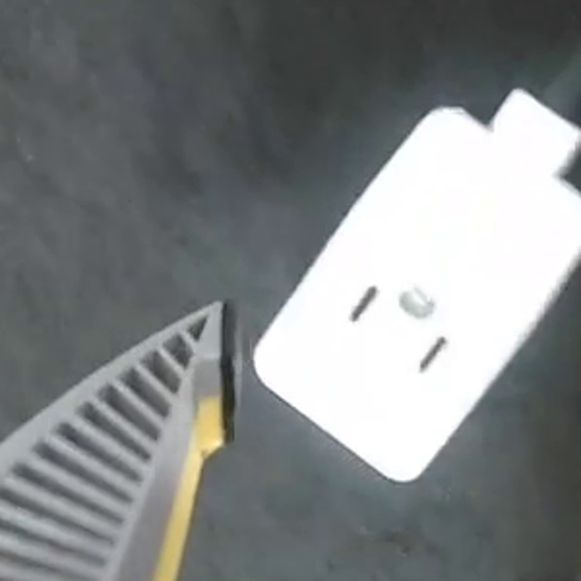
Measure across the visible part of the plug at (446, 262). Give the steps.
Real size ≈ 5.9 cm
Edges: (326, 428), (555, 113)
Size in the image = √((555 − 326)² + (428 − 113)²) = 389 px
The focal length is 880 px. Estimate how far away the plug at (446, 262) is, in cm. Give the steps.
Distance = focal length × real size ÷ size in the image = 880 × 5.9 ÷ 389 = 13.3 cm
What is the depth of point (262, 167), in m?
0.15
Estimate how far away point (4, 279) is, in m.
0.16
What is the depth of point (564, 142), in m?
0.13
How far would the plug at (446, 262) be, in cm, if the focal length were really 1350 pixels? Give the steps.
Distance = focal length × real size ÷ size in the image = 1350 × 5.9 ÷ 389 = 20.5 cm
